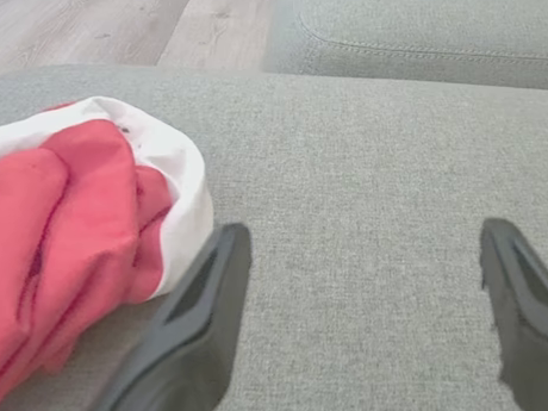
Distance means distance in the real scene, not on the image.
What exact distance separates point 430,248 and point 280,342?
0.08 metres

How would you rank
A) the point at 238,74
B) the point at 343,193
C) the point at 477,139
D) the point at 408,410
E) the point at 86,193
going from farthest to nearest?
the point at 238,74
the point at 477,139
the point at 343,193
the point at 86,193
the point at 408,410

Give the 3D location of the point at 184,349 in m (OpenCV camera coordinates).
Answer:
(-0.011, 0.019, 0.080)

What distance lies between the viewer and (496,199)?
28.3cm

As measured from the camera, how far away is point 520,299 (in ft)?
0.26

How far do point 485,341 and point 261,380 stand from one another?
3.37 inches

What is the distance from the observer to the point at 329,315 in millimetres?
229

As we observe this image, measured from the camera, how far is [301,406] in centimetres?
19.9

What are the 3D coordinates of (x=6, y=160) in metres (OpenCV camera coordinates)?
(-0.098, -0.017, 0.230)

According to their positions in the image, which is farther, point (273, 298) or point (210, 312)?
point (273, 298)

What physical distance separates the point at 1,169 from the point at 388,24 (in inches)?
17.67

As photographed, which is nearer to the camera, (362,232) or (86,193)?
(86,193)

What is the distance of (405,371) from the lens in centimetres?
20.7

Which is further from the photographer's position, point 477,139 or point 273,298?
point 477,139

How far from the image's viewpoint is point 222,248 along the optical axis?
9.7 centimetres

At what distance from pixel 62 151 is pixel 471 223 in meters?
0.18

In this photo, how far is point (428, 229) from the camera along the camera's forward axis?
265 millimetres

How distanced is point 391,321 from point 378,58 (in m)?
0.40

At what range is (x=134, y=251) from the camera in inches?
8.11

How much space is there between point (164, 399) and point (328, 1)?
0.61 meters

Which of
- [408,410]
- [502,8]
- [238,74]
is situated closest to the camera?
[408,410]

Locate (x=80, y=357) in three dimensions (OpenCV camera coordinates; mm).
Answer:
(-67, 54, 218)

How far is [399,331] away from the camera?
221mm
